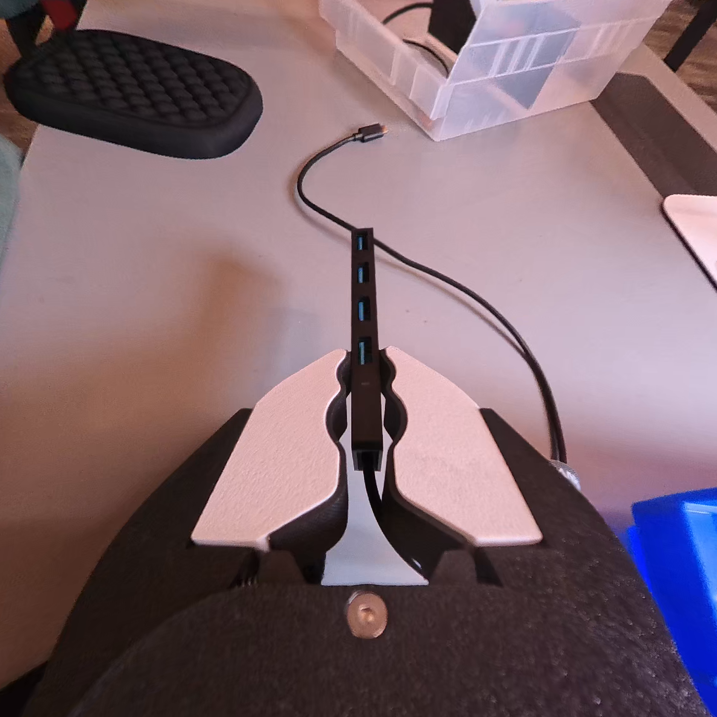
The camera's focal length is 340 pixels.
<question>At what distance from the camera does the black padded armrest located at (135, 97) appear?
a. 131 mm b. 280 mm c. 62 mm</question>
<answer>b</answer>
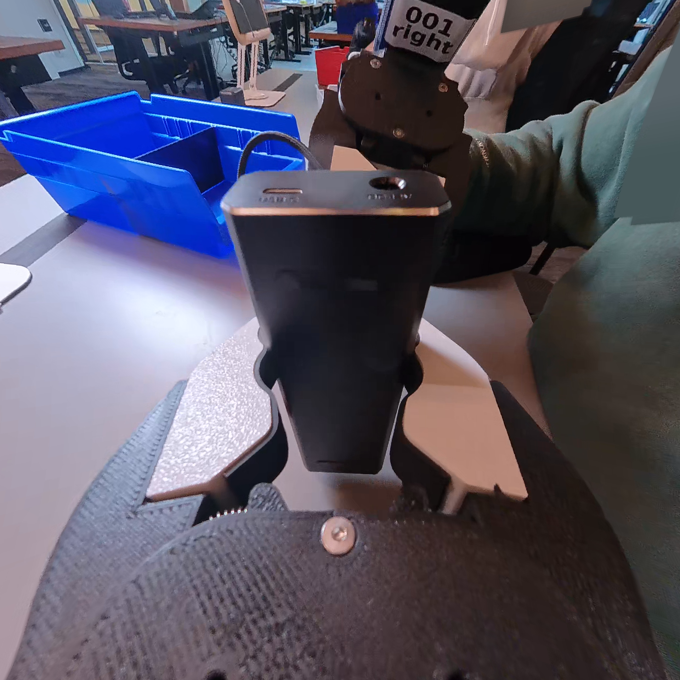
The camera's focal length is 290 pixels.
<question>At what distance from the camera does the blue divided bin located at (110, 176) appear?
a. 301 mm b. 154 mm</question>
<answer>a</answer>
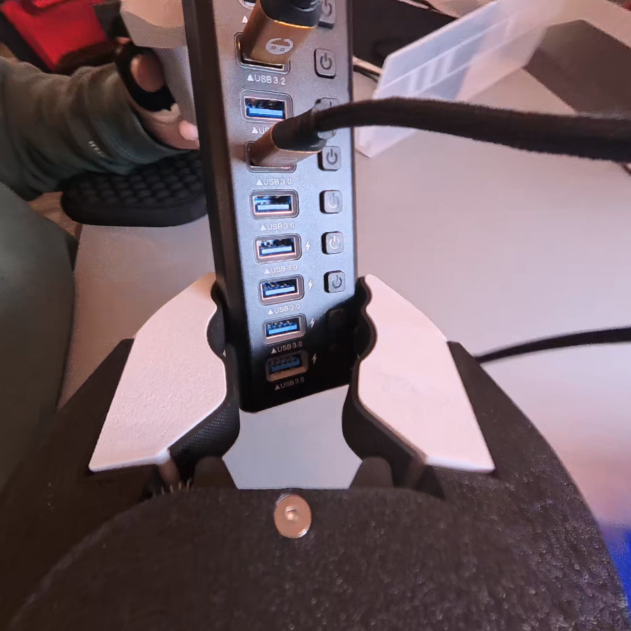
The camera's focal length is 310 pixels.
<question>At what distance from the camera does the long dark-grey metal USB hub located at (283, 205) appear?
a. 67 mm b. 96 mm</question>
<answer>b</answer>
